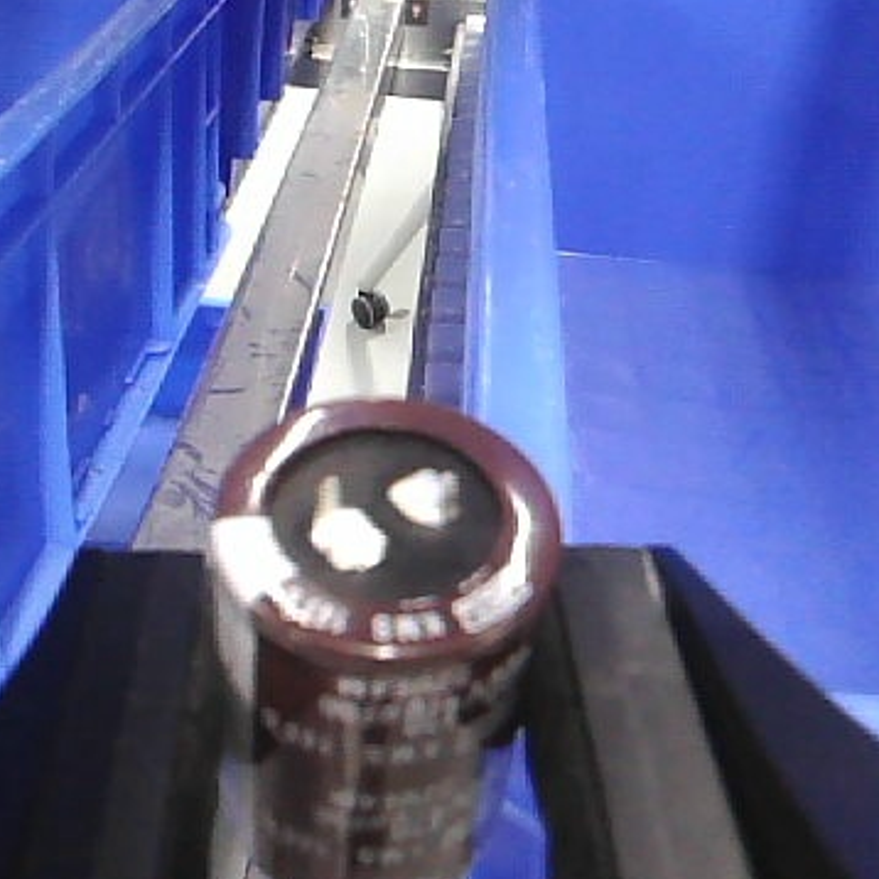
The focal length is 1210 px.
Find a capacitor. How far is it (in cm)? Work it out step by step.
Position in the image: (386, 617)
Edges: (214, 607), (518, 695)
Size in pixels = sqrt((518 - 214)^2 + (695 - 607)^2) = 316 px
Physical size ≈ 2.5 cm
Distance = focal length * physical size / size in pixels = 1210 * 2.5 / 316 = 9.6 cm
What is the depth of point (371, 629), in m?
0.090
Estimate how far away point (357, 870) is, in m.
0.102
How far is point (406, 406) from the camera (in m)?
0.111
